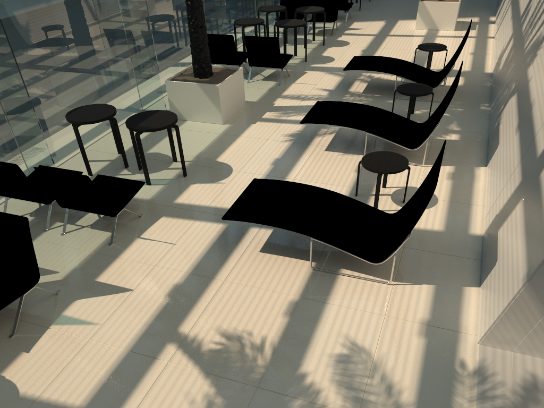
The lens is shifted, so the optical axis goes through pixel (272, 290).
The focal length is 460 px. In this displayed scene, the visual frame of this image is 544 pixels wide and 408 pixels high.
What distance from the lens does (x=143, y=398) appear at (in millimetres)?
3697

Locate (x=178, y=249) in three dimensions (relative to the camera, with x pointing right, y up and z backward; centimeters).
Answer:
(-105, 45, -519)

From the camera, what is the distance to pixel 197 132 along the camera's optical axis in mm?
7669

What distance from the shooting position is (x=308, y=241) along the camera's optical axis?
521cm

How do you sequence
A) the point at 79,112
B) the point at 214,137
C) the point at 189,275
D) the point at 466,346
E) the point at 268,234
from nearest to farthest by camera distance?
the point at 466,346
the point at 189,275
the point at 268,234
the point at 79,112
the point at 214,137

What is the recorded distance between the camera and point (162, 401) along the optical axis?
3.66 meters

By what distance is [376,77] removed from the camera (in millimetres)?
9478

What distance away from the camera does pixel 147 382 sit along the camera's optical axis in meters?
3.81

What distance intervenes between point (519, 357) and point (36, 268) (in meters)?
4.39

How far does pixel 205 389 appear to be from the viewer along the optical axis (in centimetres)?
373

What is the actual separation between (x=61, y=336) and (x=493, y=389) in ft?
12.2

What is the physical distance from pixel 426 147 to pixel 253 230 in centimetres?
276

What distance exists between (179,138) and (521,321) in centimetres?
464

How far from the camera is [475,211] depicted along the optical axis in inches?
219

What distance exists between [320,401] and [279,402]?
1.03 ft

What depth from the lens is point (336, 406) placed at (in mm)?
3563

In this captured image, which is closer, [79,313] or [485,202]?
[79,313]

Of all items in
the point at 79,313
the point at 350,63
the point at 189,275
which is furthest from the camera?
the point at 350,63

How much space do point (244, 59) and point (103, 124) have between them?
146 inches

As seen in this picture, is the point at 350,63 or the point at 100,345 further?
the point at 350,63

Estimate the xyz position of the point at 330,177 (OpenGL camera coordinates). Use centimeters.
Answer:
(80, 155, -634)

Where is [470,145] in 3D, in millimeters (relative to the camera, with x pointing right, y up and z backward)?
(2969, 2154, -6911)

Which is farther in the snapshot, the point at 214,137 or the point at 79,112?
the point at 214,137
